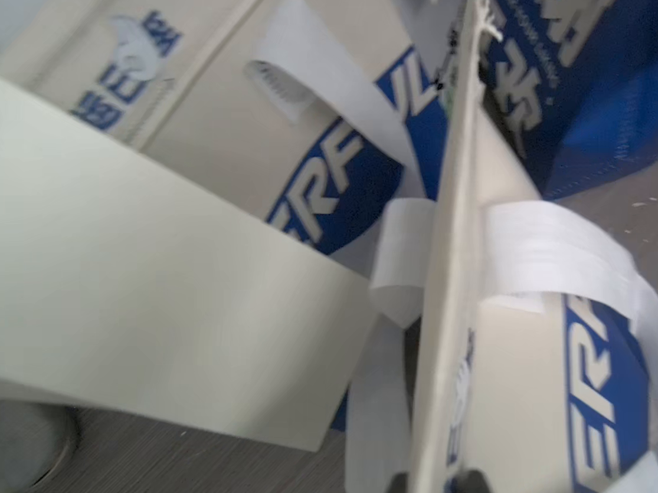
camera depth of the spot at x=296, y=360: 16 cm
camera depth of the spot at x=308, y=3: 16 cm
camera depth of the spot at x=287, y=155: 18 cm
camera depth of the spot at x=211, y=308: 14 cm
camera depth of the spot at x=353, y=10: 17 cm
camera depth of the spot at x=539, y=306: 12 cm
